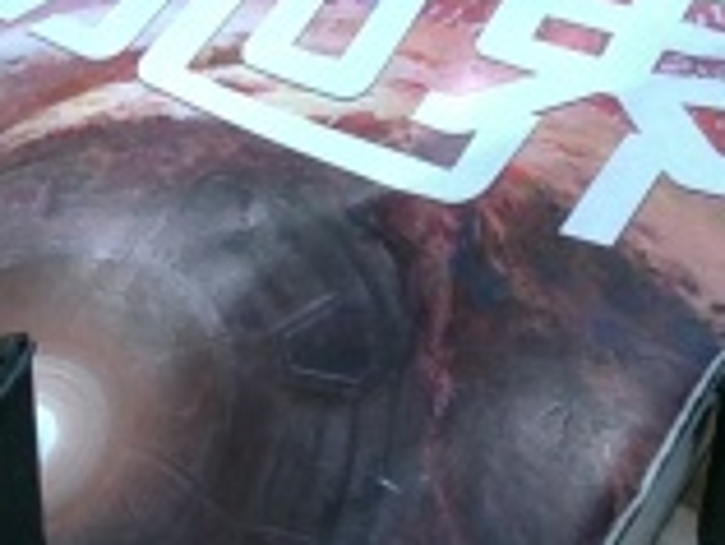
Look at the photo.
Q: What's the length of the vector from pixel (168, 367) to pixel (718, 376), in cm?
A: 5.8
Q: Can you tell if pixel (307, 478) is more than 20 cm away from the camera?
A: No
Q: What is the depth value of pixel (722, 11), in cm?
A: 11.5
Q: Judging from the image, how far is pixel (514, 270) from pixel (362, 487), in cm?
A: 2.8
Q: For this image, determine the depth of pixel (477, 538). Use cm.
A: 9.2
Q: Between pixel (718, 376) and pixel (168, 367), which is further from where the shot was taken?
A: pixel (168, 367)
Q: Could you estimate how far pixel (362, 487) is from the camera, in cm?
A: 9.8
